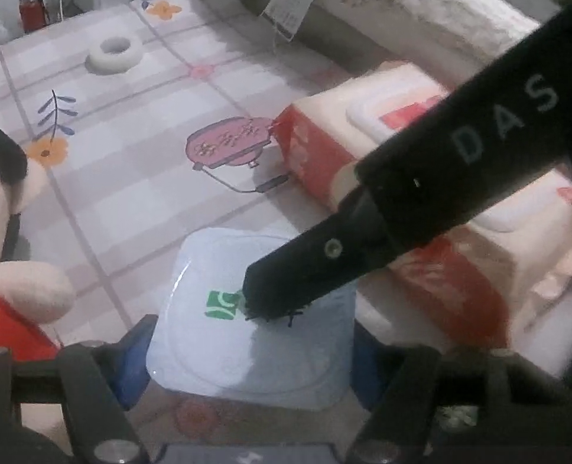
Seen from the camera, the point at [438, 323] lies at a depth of 21.0 cm.
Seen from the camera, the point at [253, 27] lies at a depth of 40.1 cm.
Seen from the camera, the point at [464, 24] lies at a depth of 25.9 cm.
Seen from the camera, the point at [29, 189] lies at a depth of 18.9 cm.
